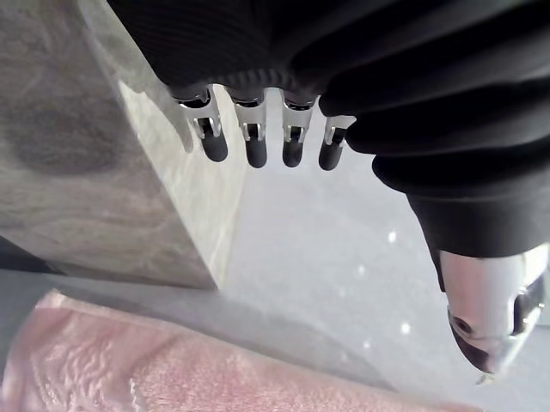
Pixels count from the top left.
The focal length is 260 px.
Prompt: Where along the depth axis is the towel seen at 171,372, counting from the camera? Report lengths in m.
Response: The z-distance from the camera to the towel seen at 171,372 is 0.274 meters.

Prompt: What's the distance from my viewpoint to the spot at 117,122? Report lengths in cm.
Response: The depth of the spot at 117,122 is 14.4 centimeters.

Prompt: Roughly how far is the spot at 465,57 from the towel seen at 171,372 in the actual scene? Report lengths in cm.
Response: Measured point to point, the spot at 465,57 and the towel seen at 171,372 are 33.5 centimeters apart.

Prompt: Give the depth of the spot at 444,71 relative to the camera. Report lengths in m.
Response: The spot at 444,71 has a depth from the camera of 0.050 meters.

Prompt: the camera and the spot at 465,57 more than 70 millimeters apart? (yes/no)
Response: no

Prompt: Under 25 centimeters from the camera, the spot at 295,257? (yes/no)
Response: no

